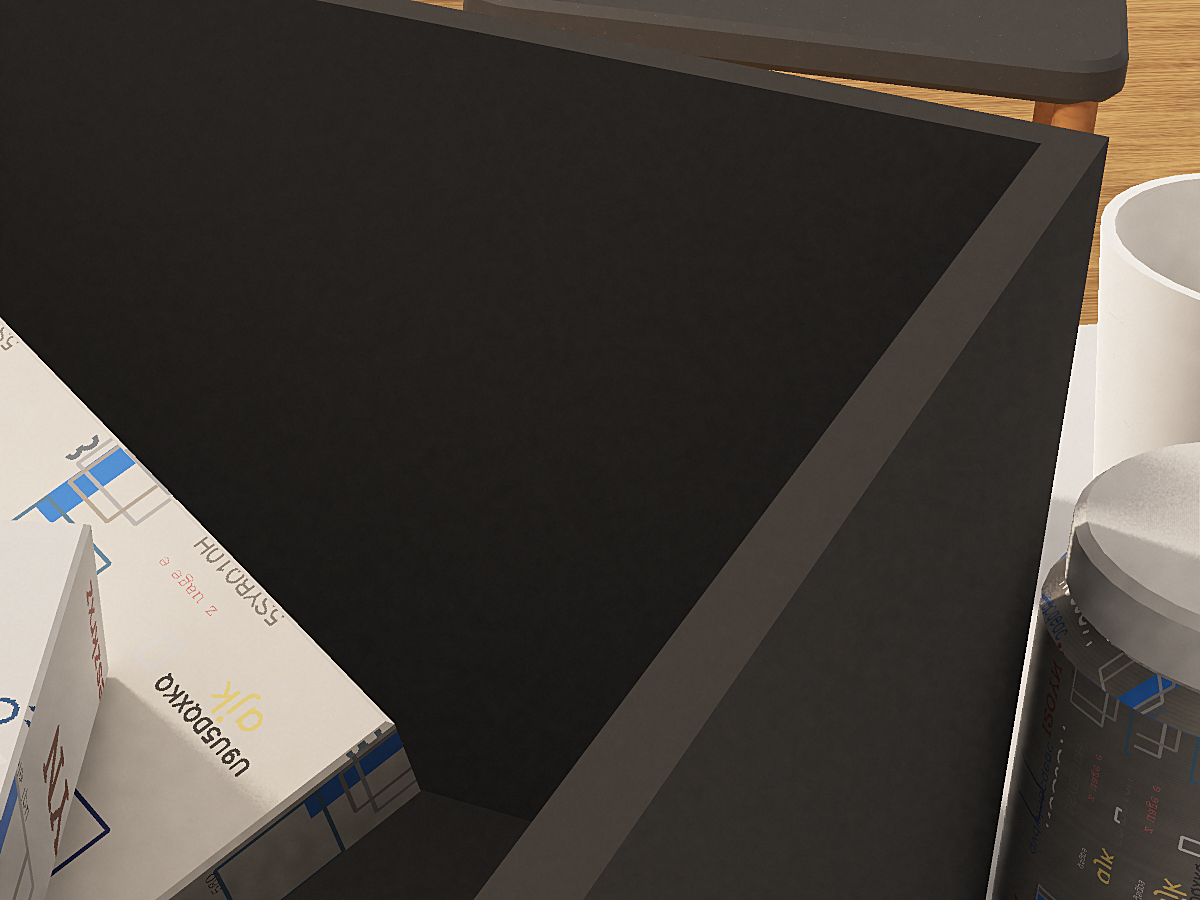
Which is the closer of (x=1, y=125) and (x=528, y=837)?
(x=528, y=837)

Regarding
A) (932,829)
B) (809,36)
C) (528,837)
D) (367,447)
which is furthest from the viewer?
(809,36)

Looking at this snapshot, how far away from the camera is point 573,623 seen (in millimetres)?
553

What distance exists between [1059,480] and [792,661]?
409mm

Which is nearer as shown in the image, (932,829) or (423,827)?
(932,829)

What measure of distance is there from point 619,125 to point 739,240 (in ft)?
0.098

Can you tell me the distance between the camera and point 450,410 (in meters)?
0.543

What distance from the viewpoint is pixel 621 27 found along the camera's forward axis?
1812mm

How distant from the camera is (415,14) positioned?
0.513 m

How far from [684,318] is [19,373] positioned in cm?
13.6

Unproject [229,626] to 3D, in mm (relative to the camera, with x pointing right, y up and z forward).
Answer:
(-52, -25, 395)

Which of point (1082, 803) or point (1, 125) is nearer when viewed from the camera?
point (1082, 803)

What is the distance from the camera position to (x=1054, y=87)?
178.5 cm

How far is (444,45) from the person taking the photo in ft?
1.675

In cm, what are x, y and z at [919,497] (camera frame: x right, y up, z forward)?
(4.5, -0.7, 39.4)

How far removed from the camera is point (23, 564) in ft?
1.210

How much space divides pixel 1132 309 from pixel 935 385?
0.726 feet

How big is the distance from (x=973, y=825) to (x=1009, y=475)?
3.30 inches

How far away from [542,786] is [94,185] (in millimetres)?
151

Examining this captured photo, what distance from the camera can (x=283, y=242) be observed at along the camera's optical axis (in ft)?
1.776

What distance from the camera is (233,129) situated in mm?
535

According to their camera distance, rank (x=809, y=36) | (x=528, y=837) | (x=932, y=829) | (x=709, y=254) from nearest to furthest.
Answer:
(x=528, y=837) → (x=932, y=829) → (x=709, y=254) → (x=809, y=36)

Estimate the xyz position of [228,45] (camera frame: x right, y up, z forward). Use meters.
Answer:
(-0.070, 0.076, 0.528)
